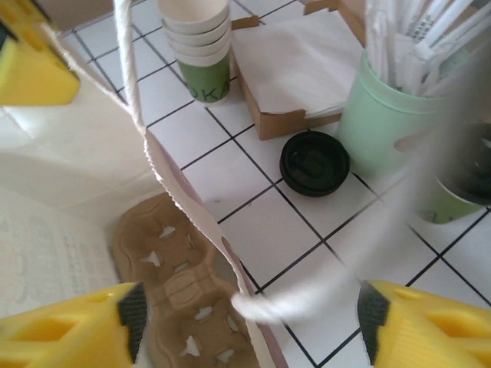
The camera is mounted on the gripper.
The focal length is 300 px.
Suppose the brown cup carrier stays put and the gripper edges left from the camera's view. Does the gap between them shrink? Yes
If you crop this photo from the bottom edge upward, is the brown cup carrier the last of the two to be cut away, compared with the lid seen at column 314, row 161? No
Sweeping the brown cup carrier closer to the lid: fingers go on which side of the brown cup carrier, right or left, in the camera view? Left
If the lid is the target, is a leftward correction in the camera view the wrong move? Yes
